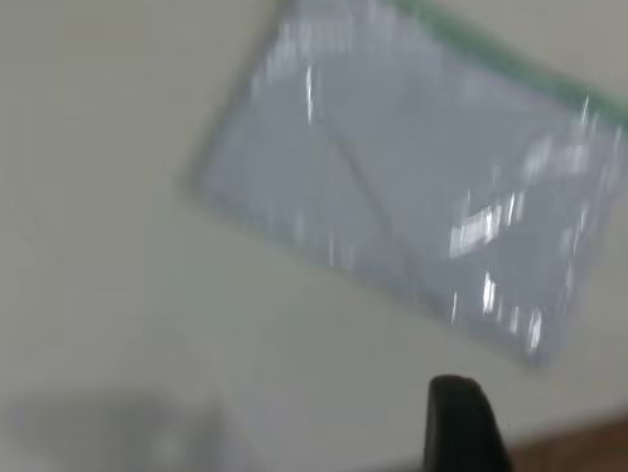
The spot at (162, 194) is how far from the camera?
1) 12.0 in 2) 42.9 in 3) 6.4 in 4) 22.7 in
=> 4) 22.7 in
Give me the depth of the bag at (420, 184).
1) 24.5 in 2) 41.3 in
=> 1) 24.5 in
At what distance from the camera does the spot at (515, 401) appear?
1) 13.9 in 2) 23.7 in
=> 2) 23.7 in
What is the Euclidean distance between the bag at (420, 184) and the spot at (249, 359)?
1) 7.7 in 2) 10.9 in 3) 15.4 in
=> 1) 7.7 in
